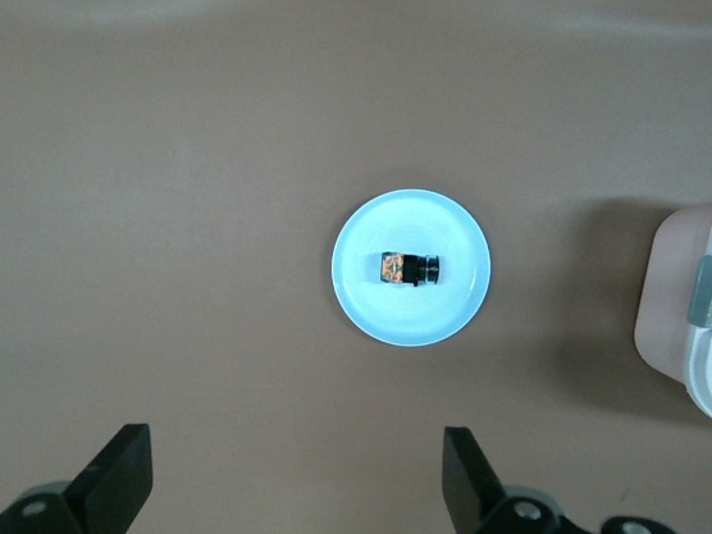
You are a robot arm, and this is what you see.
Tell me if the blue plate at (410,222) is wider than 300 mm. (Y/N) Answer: N
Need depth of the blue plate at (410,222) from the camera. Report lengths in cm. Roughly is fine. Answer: about 60 cm
